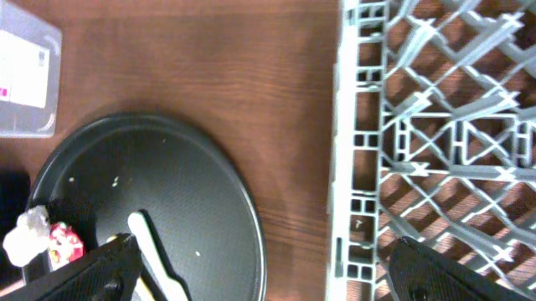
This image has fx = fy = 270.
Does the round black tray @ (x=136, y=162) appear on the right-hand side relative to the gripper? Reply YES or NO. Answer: NO
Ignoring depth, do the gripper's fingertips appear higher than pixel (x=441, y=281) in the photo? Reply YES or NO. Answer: YES
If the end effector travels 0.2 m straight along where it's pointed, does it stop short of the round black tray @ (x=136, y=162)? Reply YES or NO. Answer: YES
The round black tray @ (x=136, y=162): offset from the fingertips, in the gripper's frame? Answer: 0.175 m left / 0.096 m down / 0.251 m forward
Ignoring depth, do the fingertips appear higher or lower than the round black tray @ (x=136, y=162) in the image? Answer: lower
